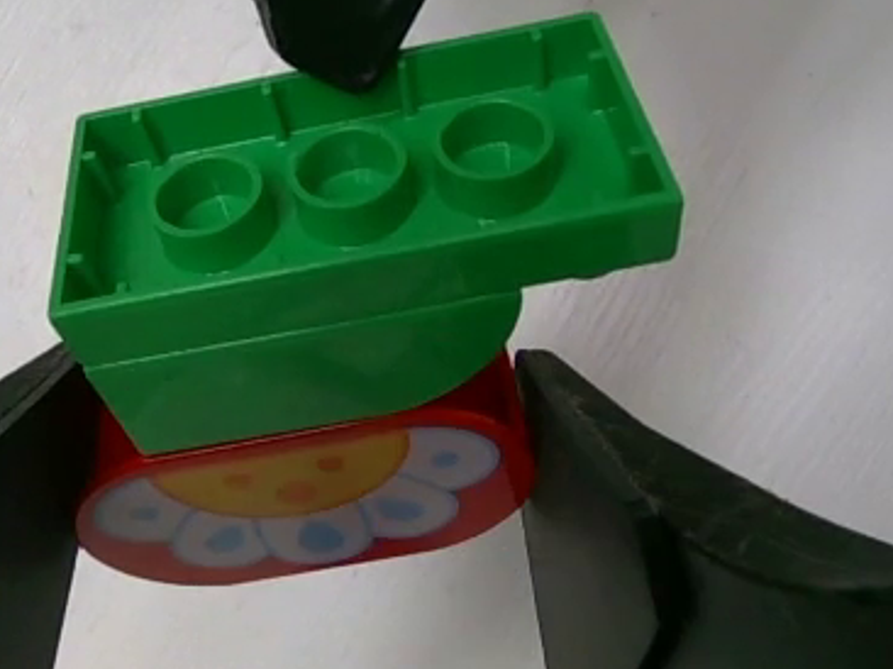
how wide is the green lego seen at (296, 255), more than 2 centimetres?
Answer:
Yes
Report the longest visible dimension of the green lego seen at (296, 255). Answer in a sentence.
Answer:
I'd guess 6.6 centimetres.
